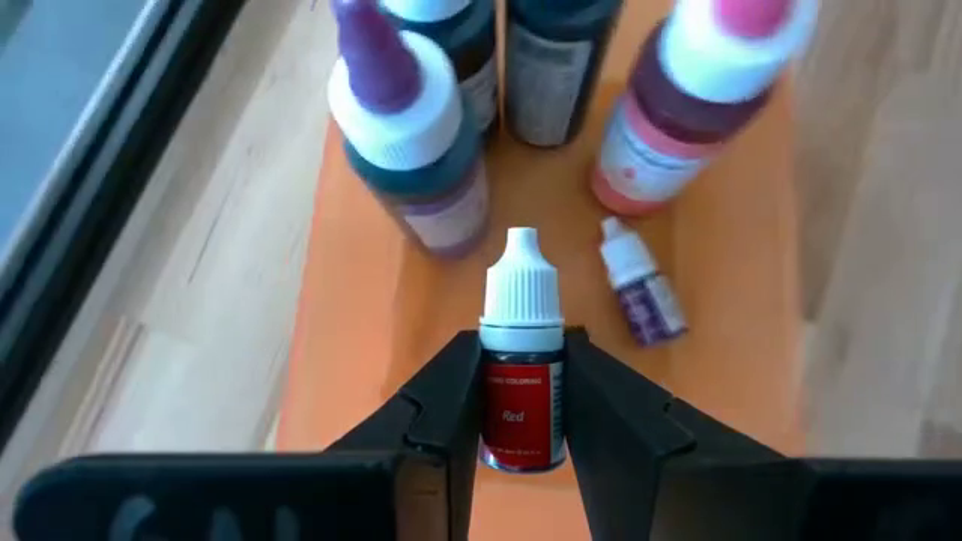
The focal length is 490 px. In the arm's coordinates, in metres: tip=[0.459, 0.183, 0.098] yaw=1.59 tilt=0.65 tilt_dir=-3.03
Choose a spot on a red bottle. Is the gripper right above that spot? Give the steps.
Red bottle: at (517, 392)
Going straight down, the gripper lands at: (529, 358)
Error right in the image ≈ -0.002 m
Error up in the image ≈ -0.009 m
Image right, in the arm's axes = (cos(yaw), sin(yaw)) = (cos(1.59), sin(1.59)) = (-0.019, 1.000)
Image up, in the arm's axes = (-sin(yaw), cos(yaw)) = (-1.000, -0.019)
Move = error right * image right + error up * image up = -0.002 * (-0.019, 1.000) + (-0.009) * (-1.000, -0.019) = (0.009, -0.002) m
Goal = tip + move = (0.459, 0.183) + (0.009, -0.002) = (0.468, 0.181) m
Length of the move = sqrt(0.009^2 + (-0.002)^2) = 0.009 m
Lined up (within 0.02 m)? 0.009 < 0.02, so yes
